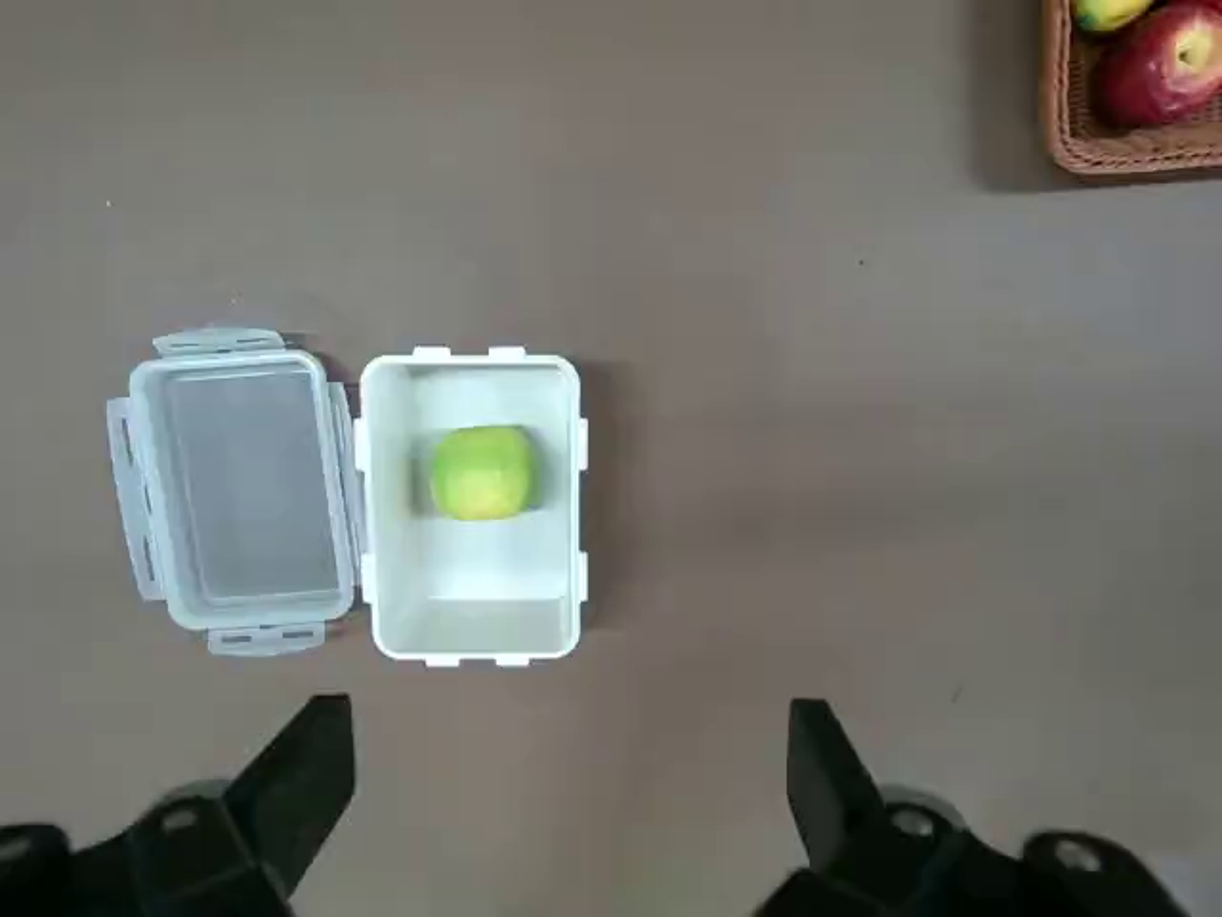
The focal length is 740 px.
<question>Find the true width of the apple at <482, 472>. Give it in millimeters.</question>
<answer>77 mm</answer>
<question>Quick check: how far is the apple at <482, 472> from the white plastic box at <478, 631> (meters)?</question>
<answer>0.136 m</answer>
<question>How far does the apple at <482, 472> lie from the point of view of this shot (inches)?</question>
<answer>20.5 in</answer>
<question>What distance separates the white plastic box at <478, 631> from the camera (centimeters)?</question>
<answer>57.7 cm</answer>
